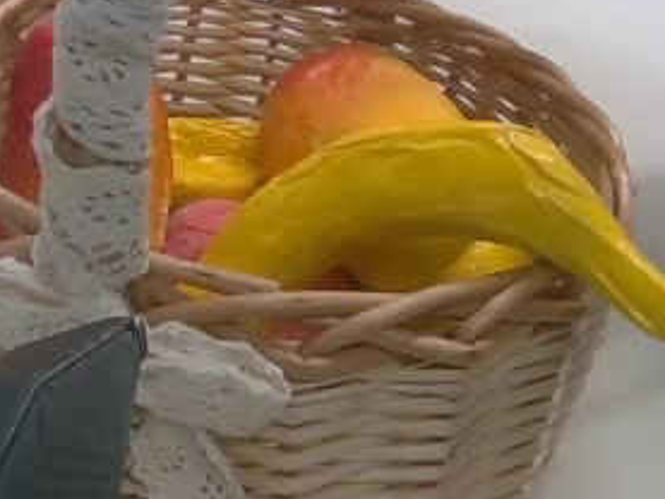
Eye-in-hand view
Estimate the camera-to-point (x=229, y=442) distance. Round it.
approx. 17cm
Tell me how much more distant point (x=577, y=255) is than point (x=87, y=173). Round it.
approx. 3cm
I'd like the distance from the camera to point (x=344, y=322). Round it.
approx. 16cm
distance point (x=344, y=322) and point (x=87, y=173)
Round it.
approx. 5cm
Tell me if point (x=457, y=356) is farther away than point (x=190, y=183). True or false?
false
